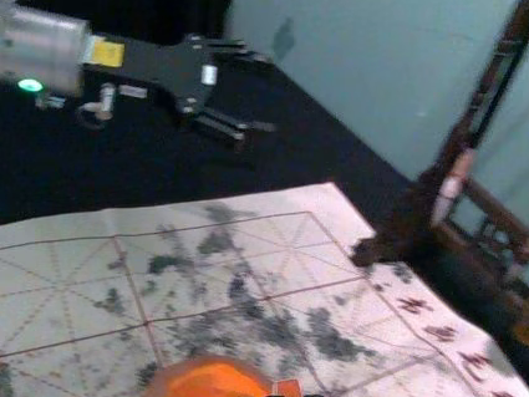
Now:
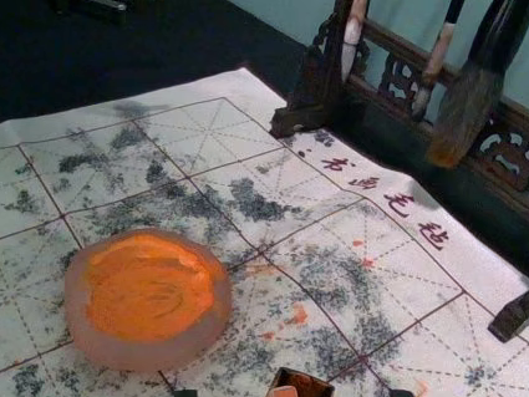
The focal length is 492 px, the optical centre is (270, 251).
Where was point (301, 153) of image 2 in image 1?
[379, 287]
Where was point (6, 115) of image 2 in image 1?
[107, 202]
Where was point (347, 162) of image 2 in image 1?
[424, 305]
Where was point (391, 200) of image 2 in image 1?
[467, 360]
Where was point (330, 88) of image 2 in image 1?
[417, 229]
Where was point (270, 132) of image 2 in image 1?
[351, 258]
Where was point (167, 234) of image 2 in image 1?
[243, 365]
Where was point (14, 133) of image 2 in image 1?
[111, 223]
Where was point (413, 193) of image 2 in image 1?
[490, 355]
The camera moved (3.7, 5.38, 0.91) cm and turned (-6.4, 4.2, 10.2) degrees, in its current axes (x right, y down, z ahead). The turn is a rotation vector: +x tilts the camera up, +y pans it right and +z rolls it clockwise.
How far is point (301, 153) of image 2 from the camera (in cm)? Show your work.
Same point in image 1: (379, 287)
Lens distortion: small
With the camera's turn undone = (379, 287) rotated by (6.4, -4.2, -10.2) degrees = (342, 216)
Parallax in y = 216 - 153 = 63 px
Pixels from centre = 216 - 251 = -35 px
Depth = (focal length * move down - pixels from centre * move ahead) / parallax = (492 * 5.38 - (-35) * 0.91) / 63 = (2646.96 - (-31.85)) / 63 = 2678.81 / 63 = 42.5 cm
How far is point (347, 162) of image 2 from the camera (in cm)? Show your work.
Same point in image 1: (424, 305)
Lens distortion: small
With the camera's turn undone = (424, 305) rotated by (6.4, -4.2, -10.2) degrees = (387, 225)
Parallax in y = 225 - 162 = 63 px
Pixels from centre = 225 - 251 = -26 px
Depth = (focal length * move down - pixels from centre * move ahead) / parallax = (492 * 5.38 - (-26) * 0.91) / 63 = (2646.96 - (-23.66)) / 63 = 2670.62 / 63 = 42.4 cm
